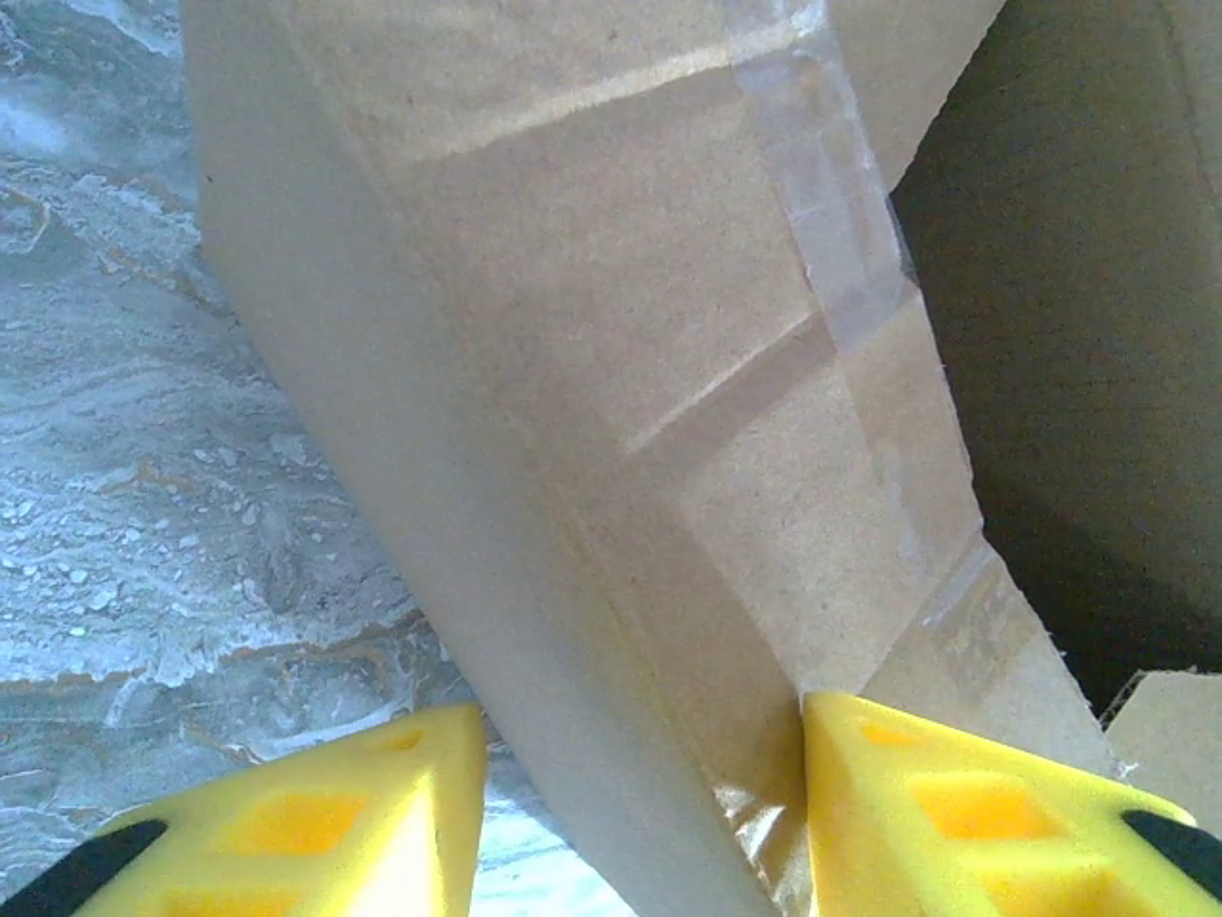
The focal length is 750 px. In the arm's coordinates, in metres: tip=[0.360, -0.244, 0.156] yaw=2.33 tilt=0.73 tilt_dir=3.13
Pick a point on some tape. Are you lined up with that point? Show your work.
Tape: at (839, 211)
Going straight down, the gripper lands at: (630, 741)
Error right in the image ≈ 0.022 m
Error up in the image ≈ 0.067 m
Image right, in the arm's axes = (cos(yaw), sin(yaw)) = (cos(2.33), sin(2.33)) = (-0.688, 0.725)
Image up, in the arm's axes = (-sin(yaw), cos(yaw)) = (-0.725, -0.688)
Move = error right × image right + error up × image up = 0.022 × (-0.688, 0.725) + 0.067 × (-0.725, -0.688) = (-0.064, -0.030) m
New position = tip + move = (0.360, -0.244) + (-0.064, -0.030) = (0.296, -0.274) m
Length of the move = √((-0.064)² + (-0.030)²) = 0.071 m
Lined up (within 0.02 m)? 0.071 ≥ 0.02, so no
